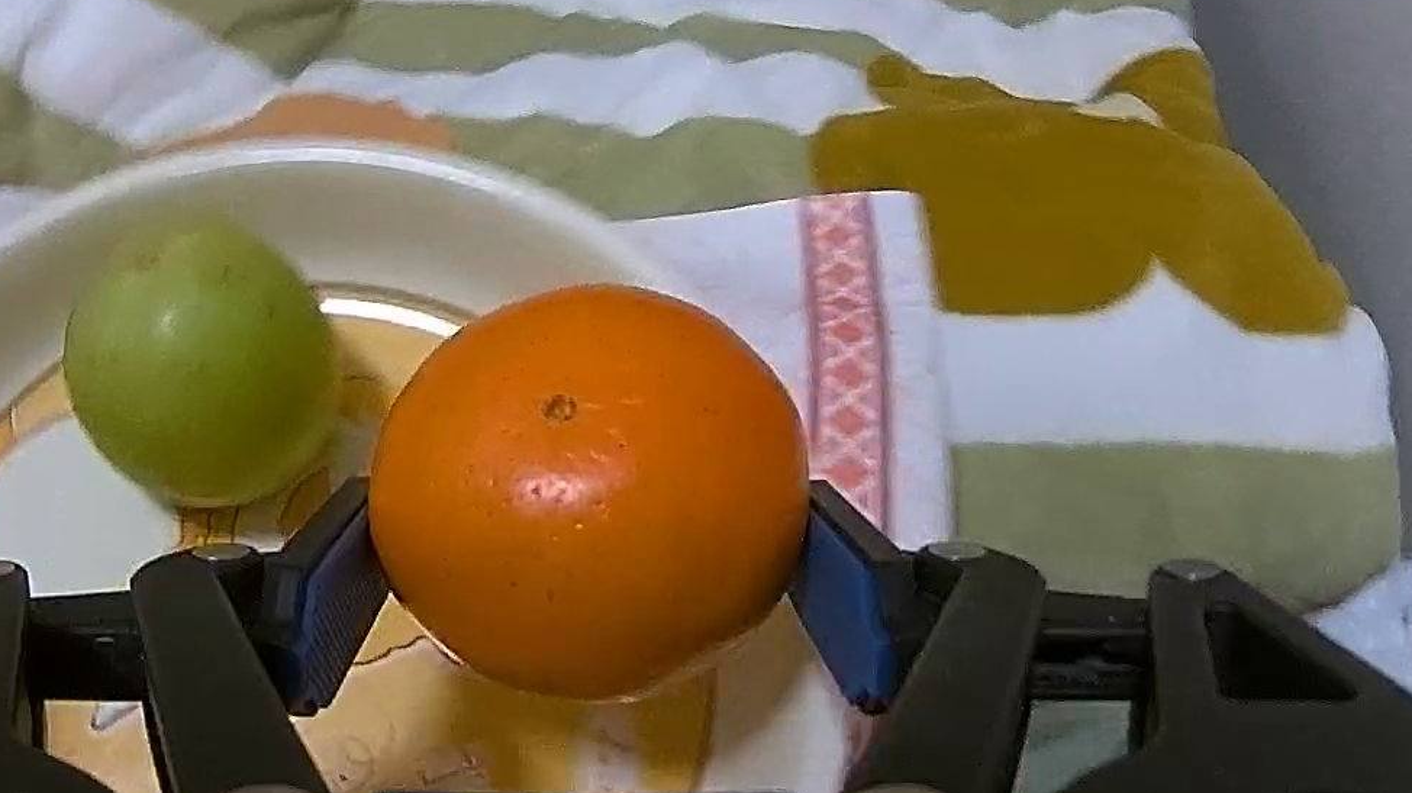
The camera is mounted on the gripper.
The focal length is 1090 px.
Suppose the picture is reflected across a vertical line. Would the small orange fruit at <593, 467> then sit to the left or right of the green apple at <199, 350>?
Answer: Left.
If the green apple at <199, 350> tows the small orange fruit at <593, 467> behind it, which way is the pair heading in the image, right or left?
Answer: Left.
